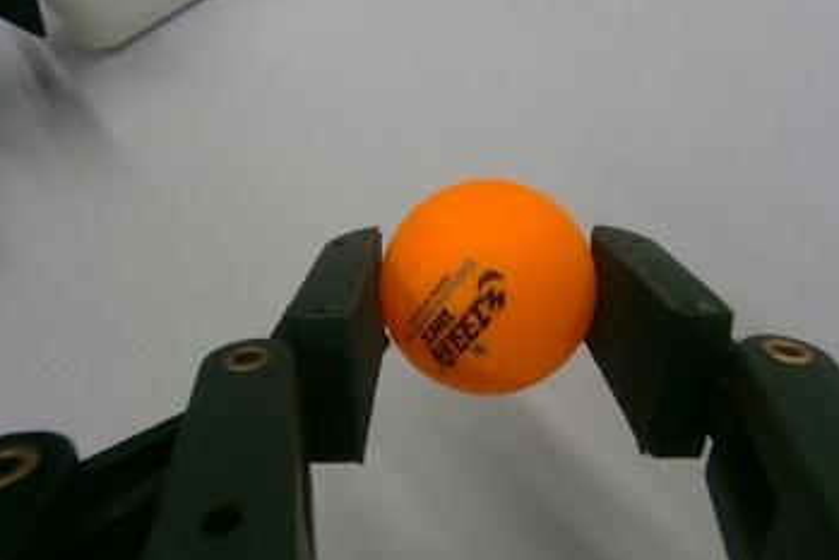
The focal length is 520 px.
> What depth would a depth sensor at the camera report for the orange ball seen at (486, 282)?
0.087 m.
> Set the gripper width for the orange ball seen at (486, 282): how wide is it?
0.039 m.
